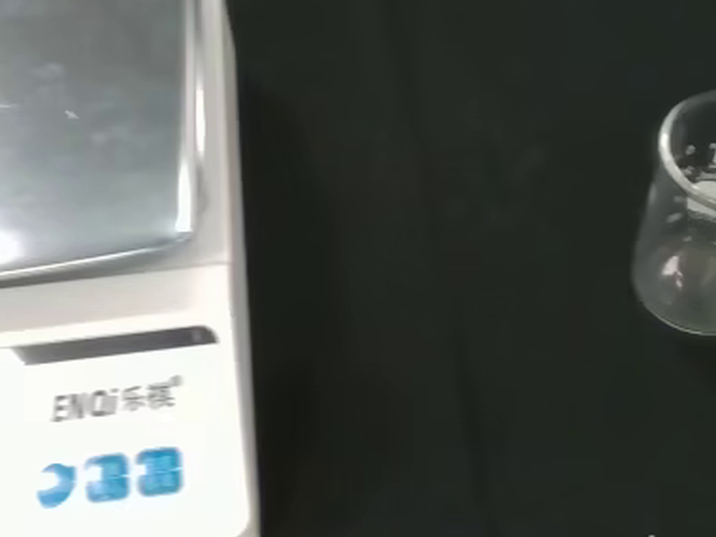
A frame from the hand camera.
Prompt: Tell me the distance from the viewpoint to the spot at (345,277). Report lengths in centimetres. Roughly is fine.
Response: ~44 centimeters

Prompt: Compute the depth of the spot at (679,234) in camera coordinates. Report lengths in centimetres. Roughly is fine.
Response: ~39 centimeters

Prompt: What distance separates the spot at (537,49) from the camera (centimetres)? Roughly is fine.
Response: ~51 centimeters

